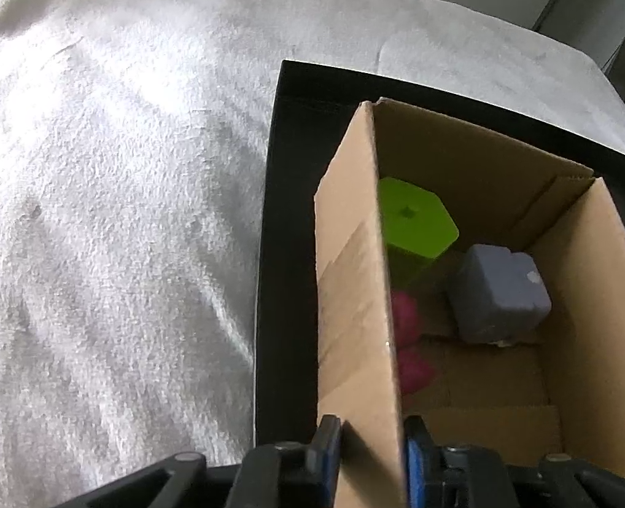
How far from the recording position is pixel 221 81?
36.9 centimetres

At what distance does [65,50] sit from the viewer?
0.38m

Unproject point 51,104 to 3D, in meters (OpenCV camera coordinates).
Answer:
(-0.220, -0.130, 0.324)

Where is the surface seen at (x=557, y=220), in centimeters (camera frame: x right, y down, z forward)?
(14.9, -2.5, 25.2)

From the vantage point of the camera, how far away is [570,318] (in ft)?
0.76

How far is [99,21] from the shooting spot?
42.5 cm

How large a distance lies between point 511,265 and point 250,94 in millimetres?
251

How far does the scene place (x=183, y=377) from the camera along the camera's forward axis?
21.4 cm

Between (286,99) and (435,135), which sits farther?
(286,99)

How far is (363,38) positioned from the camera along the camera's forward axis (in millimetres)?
484

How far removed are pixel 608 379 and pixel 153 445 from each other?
23.3cm

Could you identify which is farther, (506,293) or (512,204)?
(512,204)

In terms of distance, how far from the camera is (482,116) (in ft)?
1.22

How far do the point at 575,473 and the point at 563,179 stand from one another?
8.14 inches

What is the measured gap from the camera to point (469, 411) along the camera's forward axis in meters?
0.22

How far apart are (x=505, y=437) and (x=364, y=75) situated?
282 millimetres

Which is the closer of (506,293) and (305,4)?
(506,293)
